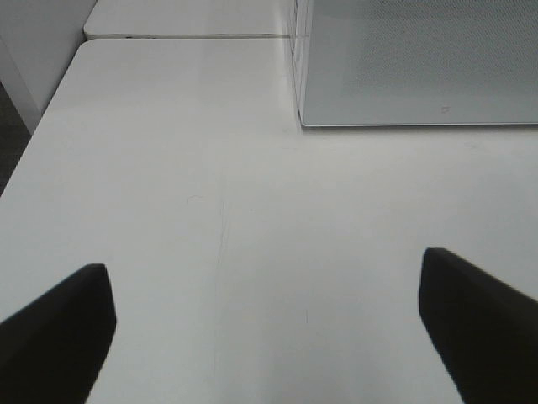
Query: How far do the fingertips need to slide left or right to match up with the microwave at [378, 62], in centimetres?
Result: 13.1 right
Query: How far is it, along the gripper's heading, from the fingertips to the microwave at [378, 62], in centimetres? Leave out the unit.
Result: 38.4
